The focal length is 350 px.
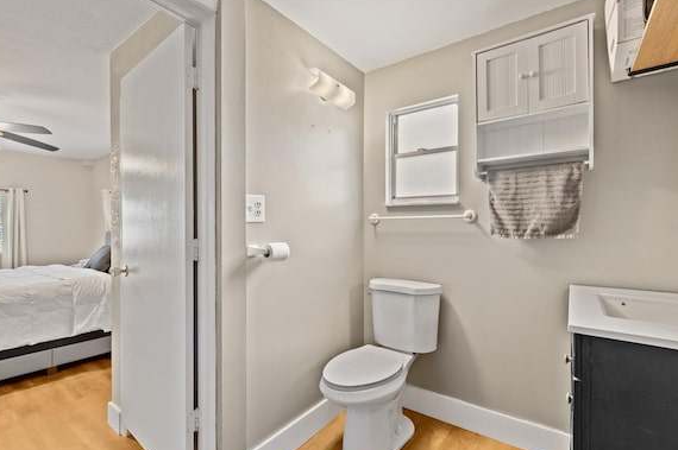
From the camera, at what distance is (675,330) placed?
3.25 feet

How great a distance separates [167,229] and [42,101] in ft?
8.39

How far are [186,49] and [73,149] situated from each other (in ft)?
13.9

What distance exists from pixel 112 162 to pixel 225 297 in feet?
4.24

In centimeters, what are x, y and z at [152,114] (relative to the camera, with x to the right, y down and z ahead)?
(-86, -51, 157)

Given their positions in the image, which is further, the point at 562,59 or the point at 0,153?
the point at 0,153

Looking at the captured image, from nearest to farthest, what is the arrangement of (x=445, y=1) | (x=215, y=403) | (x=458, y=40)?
(x=215, y=403) → (x=445, y=1) → (x=458, y=40)

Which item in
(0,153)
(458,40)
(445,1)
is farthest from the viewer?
(0,153)

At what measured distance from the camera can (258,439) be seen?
159cm

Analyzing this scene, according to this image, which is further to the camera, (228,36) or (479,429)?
(479,429)

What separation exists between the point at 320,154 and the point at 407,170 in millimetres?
609

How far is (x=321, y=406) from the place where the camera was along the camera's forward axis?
76.8 inches

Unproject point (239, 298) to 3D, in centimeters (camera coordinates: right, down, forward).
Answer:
(-43, 32, 147)

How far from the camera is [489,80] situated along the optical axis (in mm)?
1745

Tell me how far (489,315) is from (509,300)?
0.44ft

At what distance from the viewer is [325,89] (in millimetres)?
1860

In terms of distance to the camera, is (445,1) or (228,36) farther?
(445,1)

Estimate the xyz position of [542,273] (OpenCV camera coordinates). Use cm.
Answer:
(102, 25, 177)

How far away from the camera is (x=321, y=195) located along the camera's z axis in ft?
6.54

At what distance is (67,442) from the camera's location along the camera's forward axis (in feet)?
5.96

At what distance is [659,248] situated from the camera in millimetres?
1516

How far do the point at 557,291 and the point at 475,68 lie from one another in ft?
3.87

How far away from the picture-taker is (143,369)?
1.66m
